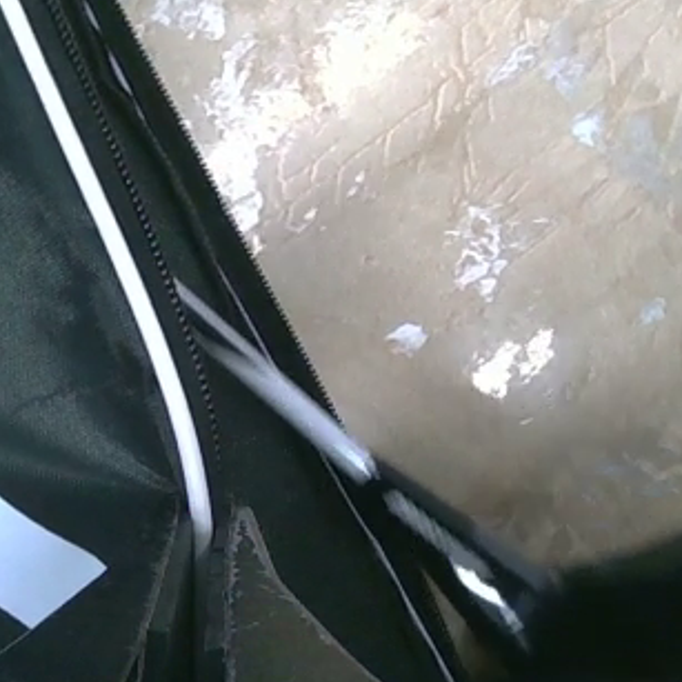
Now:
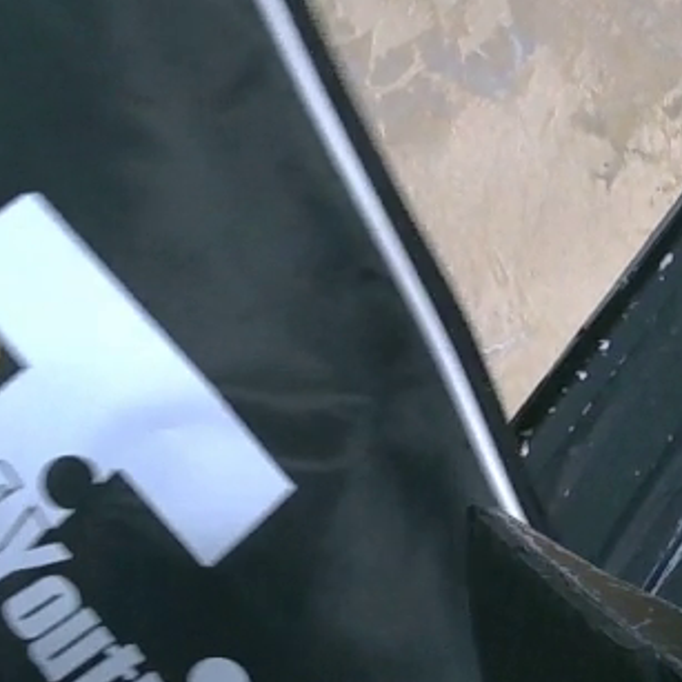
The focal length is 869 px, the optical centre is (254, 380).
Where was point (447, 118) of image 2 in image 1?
out of view
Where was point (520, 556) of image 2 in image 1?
on the gripper
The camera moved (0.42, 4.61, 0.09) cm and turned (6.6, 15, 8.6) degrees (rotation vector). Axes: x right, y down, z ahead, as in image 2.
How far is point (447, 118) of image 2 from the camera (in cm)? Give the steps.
In image 1: out of view, so can't triangulate
Estimated depth ≈ 27.2 cm
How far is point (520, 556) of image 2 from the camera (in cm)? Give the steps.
In image 1: it moves with the camera, so can't triangulate
Estimated depth ≈ 11.8 cm
